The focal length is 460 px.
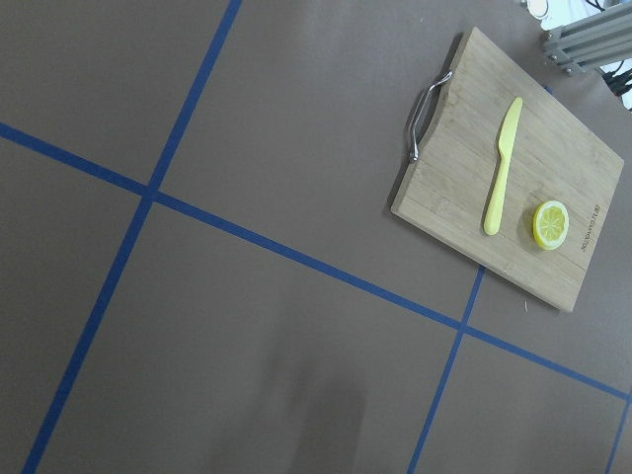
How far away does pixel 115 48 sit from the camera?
0.389 metres

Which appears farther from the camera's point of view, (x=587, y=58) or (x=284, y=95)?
(x=587, y=58)

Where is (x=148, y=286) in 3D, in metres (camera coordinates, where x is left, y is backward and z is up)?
(0.151, -0.413, -0.042)

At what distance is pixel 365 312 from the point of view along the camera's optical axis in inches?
20.20

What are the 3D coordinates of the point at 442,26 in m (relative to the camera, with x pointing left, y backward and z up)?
(-0.146, -0.532, 0.248)

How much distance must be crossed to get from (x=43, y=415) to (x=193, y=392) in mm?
123

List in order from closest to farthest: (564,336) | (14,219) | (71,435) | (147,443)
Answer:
(14,219) → (71,435) → (147,443) → (564,336)

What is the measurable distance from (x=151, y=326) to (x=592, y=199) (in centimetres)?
59.5

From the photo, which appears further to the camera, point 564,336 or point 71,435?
point 564,336

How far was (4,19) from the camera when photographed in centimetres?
35.4

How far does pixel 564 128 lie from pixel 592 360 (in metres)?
0.351

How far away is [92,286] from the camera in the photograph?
394mm

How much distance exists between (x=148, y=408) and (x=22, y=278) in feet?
0.515

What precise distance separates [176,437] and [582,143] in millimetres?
619

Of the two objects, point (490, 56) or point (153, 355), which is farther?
point (490, 56)

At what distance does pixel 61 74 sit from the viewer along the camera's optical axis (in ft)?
1.225

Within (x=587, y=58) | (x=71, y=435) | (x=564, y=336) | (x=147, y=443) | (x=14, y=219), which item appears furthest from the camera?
(x=564, y=336)

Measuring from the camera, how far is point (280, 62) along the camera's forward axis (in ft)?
1.483

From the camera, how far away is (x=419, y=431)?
1.825 ft

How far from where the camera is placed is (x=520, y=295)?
0.616m

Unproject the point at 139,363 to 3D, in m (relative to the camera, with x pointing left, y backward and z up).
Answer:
(0.159, -0.414, -0.112)

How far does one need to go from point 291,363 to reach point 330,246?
12.9cm

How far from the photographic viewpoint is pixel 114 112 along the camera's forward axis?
392 millimetres
